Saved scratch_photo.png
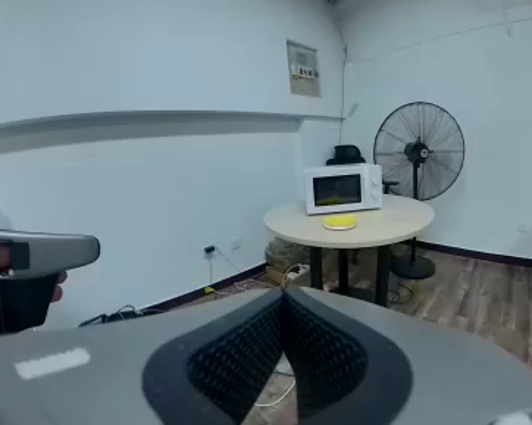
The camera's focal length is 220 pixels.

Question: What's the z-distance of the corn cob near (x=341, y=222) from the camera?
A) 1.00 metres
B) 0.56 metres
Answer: A

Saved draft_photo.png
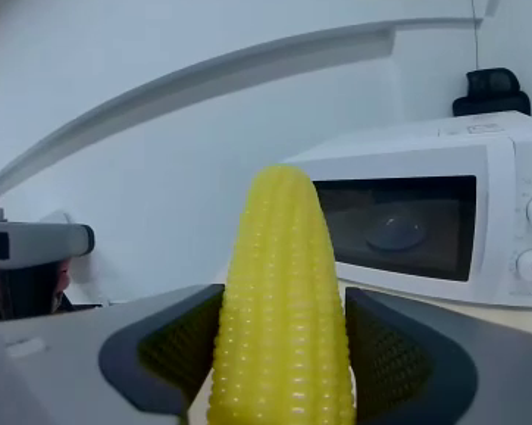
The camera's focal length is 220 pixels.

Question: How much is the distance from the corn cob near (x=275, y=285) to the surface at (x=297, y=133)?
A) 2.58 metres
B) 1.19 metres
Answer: B

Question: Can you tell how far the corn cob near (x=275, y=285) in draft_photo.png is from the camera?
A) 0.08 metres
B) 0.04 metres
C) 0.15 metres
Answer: A

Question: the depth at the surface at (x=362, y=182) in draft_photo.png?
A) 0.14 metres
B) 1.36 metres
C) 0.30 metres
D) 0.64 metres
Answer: C

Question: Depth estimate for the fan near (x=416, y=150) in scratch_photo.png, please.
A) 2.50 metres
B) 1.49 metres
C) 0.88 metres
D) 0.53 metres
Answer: B

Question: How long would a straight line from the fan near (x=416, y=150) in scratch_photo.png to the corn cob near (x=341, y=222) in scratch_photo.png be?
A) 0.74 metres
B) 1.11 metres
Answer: B

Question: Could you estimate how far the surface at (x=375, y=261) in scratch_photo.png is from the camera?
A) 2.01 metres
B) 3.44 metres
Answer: A

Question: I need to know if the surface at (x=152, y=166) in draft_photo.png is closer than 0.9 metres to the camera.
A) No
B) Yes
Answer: A

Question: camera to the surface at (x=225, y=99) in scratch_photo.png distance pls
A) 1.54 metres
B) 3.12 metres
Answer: A

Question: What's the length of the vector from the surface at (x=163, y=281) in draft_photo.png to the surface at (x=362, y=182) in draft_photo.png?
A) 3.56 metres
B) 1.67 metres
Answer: B

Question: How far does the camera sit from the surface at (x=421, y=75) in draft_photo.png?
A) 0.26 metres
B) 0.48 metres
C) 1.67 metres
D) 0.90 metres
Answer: D

